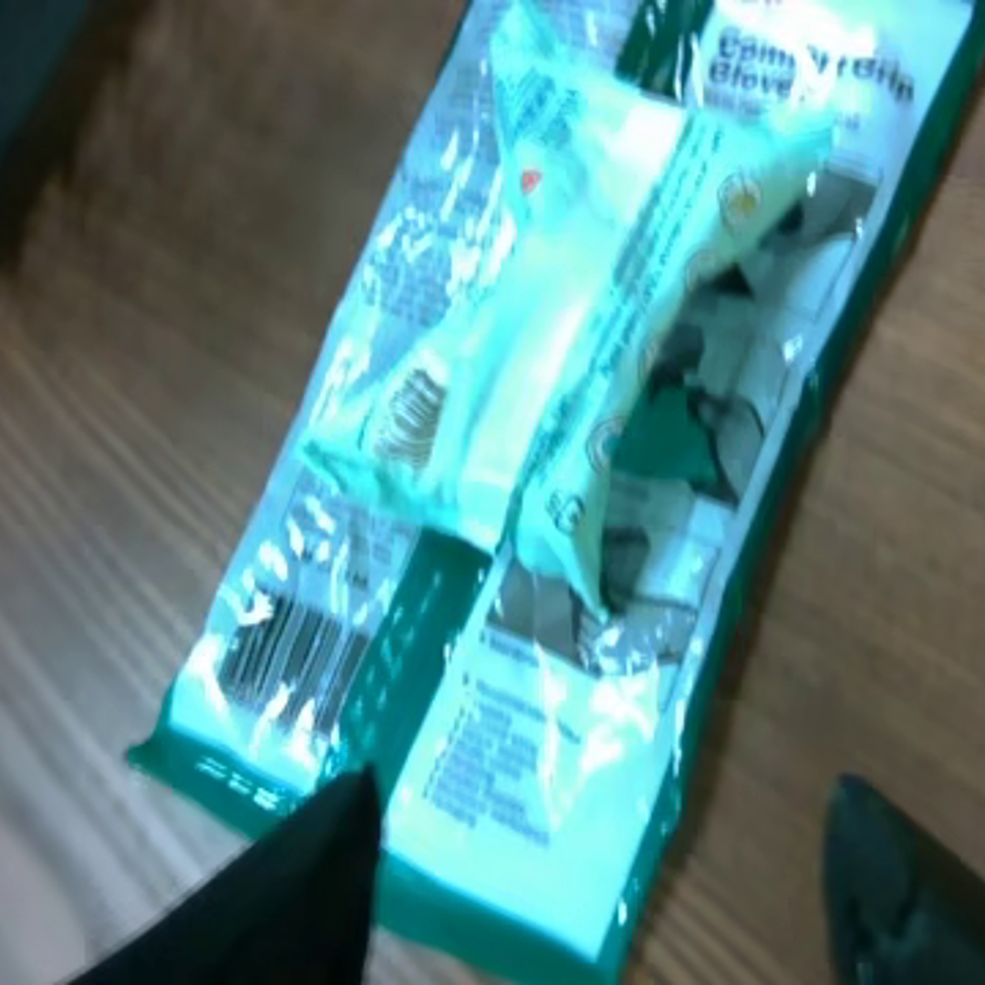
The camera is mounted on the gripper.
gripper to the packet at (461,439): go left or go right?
left
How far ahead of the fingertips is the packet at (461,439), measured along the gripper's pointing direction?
about 0.105 metres
